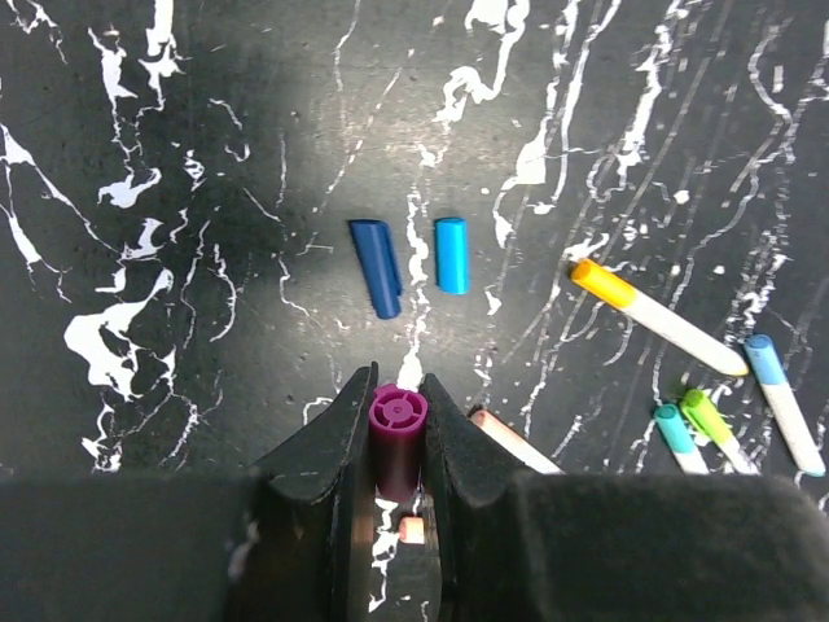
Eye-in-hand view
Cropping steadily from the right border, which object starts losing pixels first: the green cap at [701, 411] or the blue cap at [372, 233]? The green cap
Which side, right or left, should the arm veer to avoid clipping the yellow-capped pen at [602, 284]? Left
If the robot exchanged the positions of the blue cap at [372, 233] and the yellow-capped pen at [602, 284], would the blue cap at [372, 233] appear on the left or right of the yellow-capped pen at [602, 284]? Right
